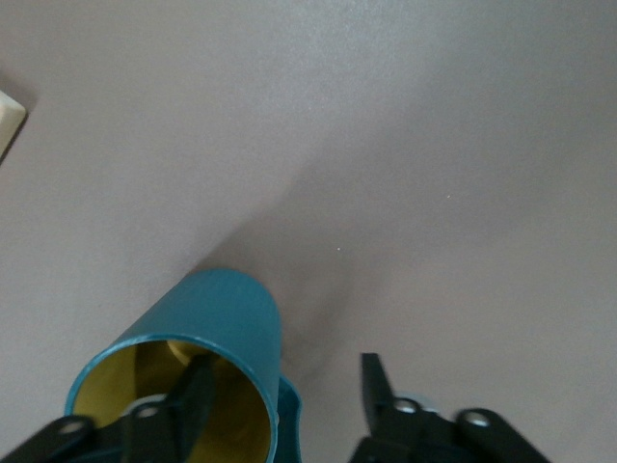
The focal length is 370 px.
From where the picture was taken, the blue mug seen at (237, 328) is about 14.4 cm away.
Measured in 3D, the distance from the spot at (324, 263) to the blue mug seen at (237, 328) is 8.6 cm.
The camera is separated from the spot at (194, 190) by 21.0 cm.
Going straight from the spot at (194, 190) to the spot at (386, 182) covers 10.9 cm.
